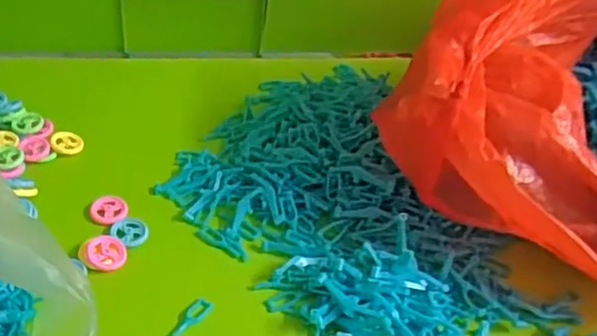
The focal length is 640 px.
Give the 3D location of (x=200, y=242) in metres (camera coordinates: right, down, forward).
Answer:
(-0.075, 0.057, 0.483)

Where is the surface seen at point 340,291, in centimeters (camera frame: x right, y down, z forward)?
(2.6, 8.3, 44.4)

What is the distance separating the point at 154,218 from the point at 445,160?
21.6cm

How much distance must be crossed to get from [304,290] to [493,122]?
0.554 ft

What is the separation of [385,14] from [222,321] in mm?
548

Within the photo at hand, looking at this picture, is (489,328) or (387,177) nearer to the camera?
(489,328)

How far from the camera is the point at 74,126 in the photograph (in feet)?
1.831

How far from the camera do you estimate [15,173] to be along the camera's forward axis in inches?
19.27

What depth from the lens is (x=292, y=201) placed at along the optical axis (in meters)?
0.508

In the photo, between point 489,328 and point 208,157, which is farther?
point 208,157

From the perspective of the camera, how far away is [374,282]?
0.445m

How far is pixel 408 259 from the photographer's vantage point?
455mm

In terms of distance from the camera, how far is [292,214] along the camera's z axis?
0.504 m

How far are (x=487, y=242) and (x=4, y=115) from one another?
0.411m

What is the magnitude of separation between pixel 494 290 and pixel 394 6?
0.483 meters

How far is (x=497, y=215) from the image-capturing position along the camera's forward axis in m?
0.469

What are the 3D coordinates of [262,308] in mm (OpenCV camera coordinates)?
(-26, 98, 445)

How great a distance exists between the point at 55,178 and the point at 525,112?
35.1cm

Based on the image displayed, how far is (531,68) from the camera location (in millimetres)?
502

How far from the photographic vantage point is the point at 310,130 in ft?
1.820
